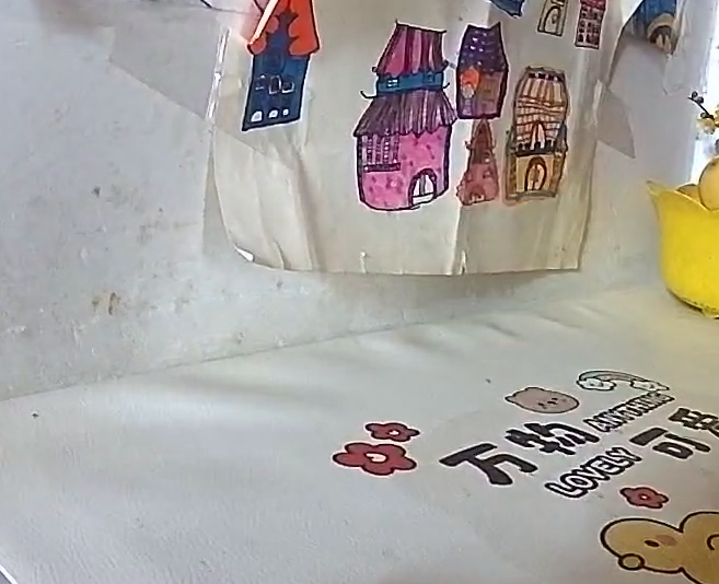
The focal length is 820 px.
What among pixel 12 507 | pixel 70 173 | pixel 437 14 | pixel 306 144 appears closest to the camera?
pixel 12 507

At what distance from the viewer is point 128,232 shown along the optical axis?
36.3 centimetres

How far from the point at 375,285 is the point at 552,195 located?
185mm

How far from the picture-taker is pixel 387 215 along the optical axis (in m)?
0.47

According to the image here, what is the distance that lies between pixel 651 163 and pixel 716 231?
0.14m

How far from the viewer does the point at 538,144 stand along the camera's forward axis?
571 millimetres

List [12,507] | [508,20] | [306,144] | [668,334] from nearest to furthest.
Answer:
[12,507] < [306,144] < [508,20] < [668,334]

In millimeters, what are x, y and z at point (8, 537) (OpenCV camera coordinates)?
(-111, 70, 226)

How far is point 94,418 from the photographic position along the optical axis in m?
0.32

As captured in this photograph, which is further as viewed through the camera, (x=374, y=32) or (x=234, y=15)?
(x=374, y=32)

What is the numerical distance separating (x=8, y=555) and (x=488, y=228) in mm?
391

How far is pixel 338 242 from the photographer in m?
0.44

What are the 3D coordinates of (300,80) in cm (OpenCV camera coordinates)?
(-3.2, -11.0, 41.1)

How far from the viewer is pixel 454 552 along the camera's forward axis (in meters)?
0.24

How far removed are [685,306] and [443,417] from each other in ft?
1.31

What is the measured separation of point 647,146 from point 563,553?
547 millimetres

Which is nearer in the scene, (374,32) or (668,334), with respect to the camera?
(374,32)

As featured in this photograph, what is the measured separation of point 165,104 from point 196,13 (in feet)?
0.15

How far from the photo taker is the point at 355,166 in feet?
1.48

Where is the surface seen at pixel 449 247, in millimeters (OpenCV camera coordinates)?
(56, -28, 509)

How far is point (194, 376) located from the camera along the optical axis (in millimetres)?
376

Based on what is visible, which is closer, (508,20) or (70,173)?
(70,173)

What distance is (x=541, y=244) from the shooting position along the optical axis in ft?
1.96
